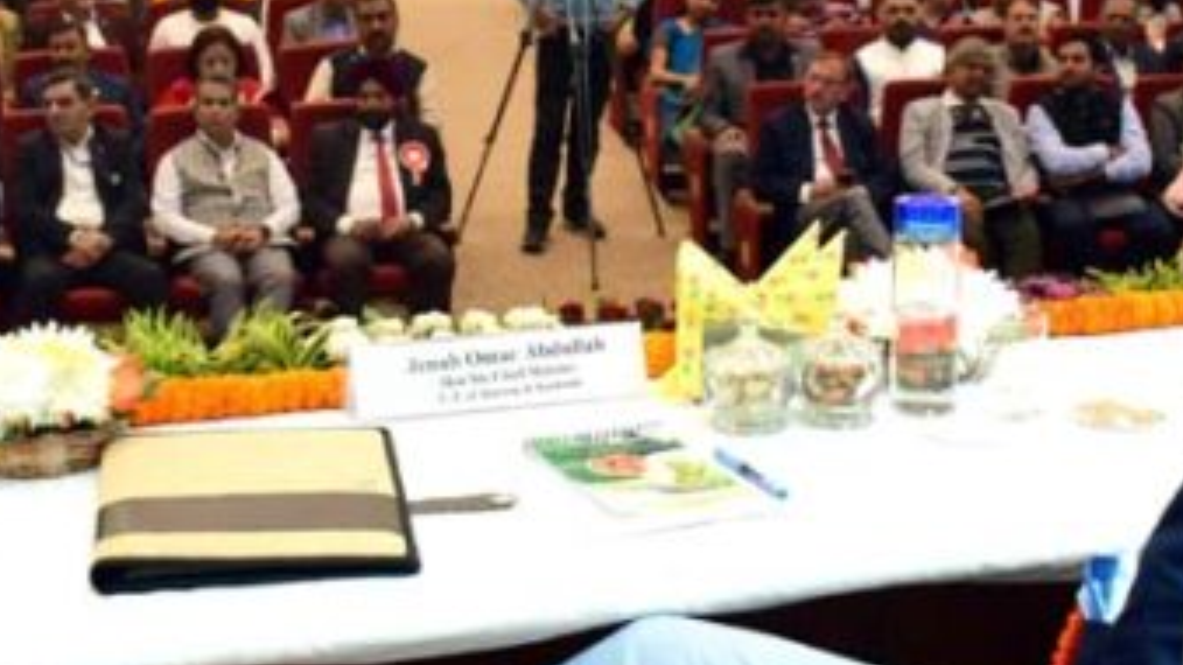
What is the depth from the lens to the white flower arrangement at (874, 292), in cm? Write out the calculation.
Opposite edges: (839, 291), (1023, 318)
Physical size across the line of sight ≈ 23.5 cm
Size in the image = √((1023 - 839)² + (318 - 291)²) = 186 px
Focal length ≈ 2350 px
Distance from the camera = focal length × physical size / size in the image = 2350 × 23.5 / 186 = 296.9 cm
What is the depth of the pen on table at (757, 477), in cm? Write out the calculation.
Opposite edges: (714, 452), (789, 497)
Physical size across the line of sight ≈ 9.8 cm
Size in the image = √((789 - 714)² + (497 - 452)²) = 87 px
Distance from the camera = focal length × physical size / size in the image = 2350 × 9.8 / 87 = 264.7 cm
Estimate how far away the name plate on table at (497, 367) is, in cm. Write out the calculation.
Opposite edges: (347, 385), (647, 359)
Physical size across the line of sight ≈ 37.0 cm
Size in the image = √((647 - 347)² + (385 - 359)²) = 301 px
Distance from the camera = focal length × physical size / size in the image = 2350 × 37.0 / 301 = 288.9 cm
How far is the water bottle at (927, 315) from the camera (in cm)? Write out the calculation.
Opposite edges: (929, 194), (923, 412)
Physical size across the line of sight ≈ 26.9 cm
Size in the image = √((929 - 923)² + (412 - 194)²) = 218 px
Distance from the camera = focal length × physical size / size in the image = 2350 × 26.9 / 218 = 290.0 cm
